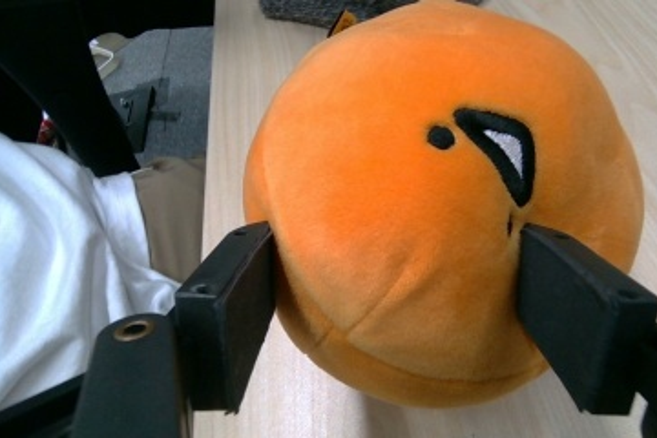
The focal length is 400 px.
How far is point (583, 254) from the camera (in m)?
0.075
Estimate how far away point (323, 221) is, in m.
0.082
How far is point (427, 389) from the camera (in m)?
0.088
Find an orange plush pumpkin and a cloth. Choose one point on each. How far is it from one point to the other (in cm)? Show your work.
Orange plush pumpkin: pixel (440, 139), depth ≈ 8.2 cm
Cloth: pixel (64, 278), depth ≈ 24.2 cm
Offset in the image plane ≈ 20.3 cm
Depth offset = 24.2 - 8.2 = 16.0 cm
Total distance = sqrt(offset in the image plane^2 + depth offset^2) = sqrt(20.3^2 + 16.0^2) = 25.8 cm
